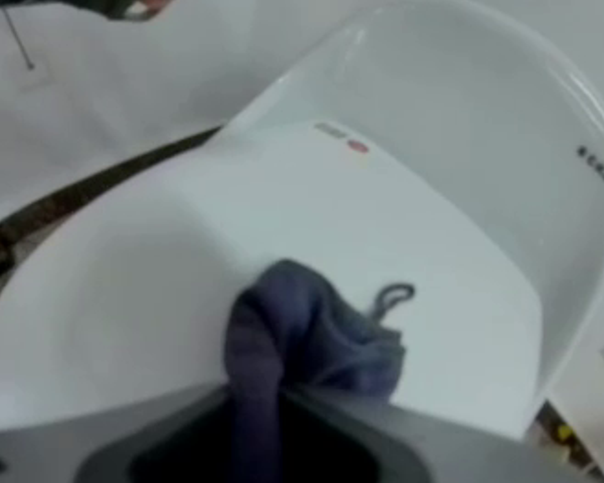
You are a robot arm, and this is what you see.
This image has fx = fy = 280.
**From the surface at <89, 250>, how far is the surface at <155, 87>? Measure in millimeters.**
Straight line: 642 mm.

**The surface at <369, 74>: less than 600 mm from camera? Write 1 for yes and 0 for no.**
1

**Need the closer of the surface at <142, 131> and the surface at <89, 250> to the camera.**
The surface at <89, 250> sits closer.

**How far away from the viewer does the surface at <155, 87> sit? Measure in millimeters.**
It's about 595 mm away.

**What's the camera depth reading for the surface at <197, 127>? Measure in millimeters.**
It's 791 mm away.

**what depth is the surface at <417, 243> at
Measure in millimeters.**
Estimated at 219 mm.

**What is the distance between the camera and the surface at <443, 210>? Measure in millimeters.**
The camera is 253 mm from the surface at <443, 210>.

